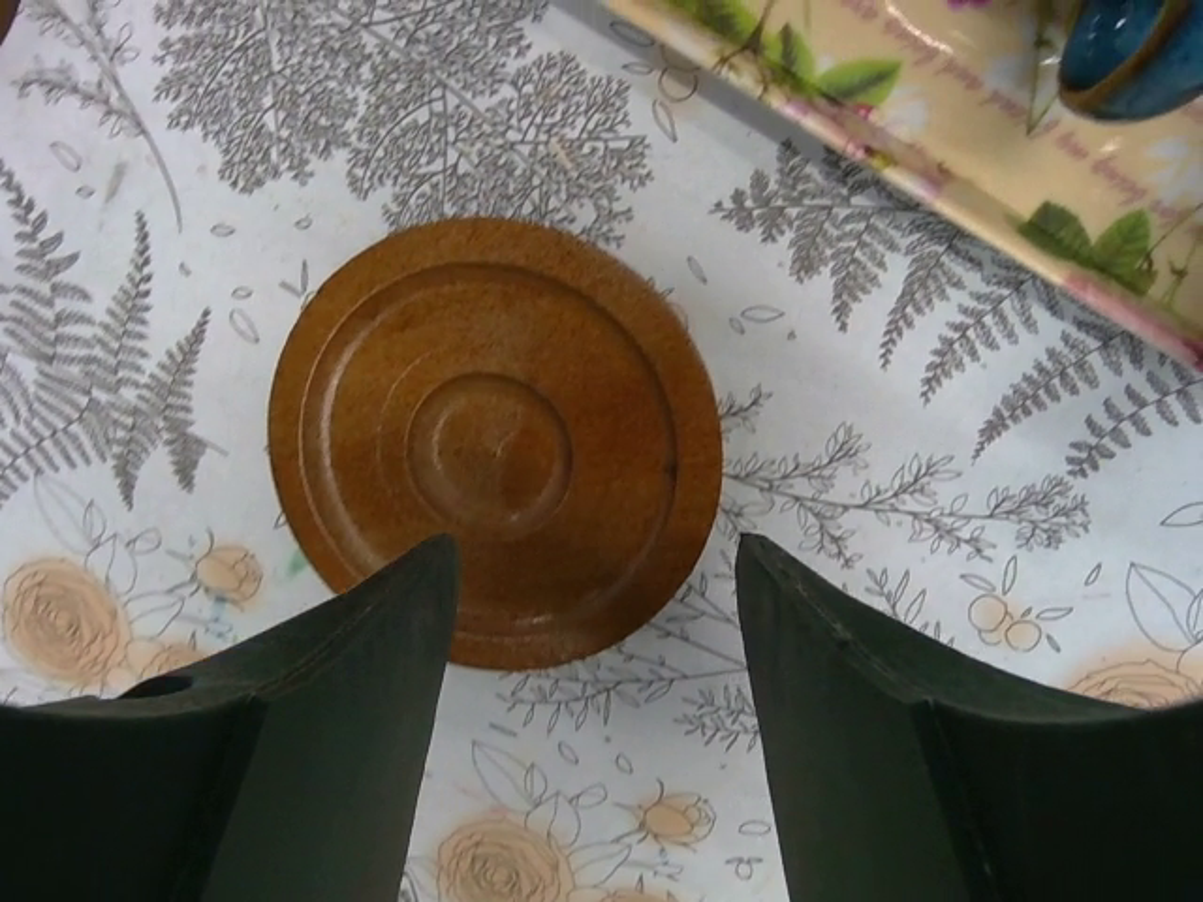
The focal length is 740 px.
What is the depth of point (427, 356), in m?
0.172
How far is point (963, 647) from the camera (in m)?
0.182
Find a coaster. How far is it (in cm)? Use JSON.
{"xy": [491, 386], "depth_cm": 17.4}
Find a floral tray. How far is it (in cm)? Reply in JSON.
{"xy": [933, 93], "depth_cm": 15.3}
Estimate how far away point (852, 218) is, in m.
0.163
